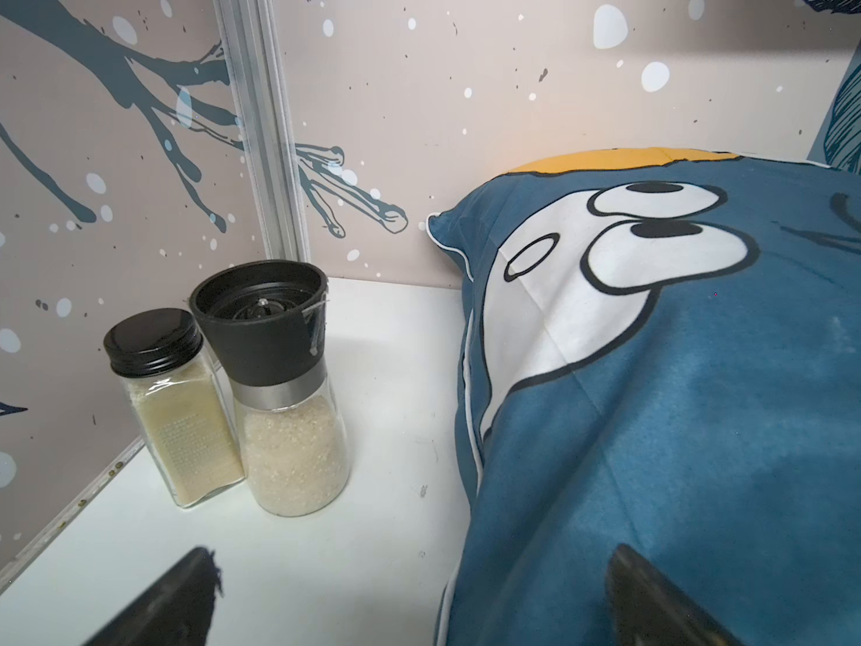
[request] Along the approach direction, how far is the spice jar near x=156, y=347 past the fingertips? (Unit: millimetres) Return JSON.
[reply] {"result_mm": 102}
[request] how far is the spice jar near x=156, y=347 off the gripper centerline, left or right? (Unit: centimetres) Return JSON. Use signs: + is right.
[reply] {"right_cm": -11.9}
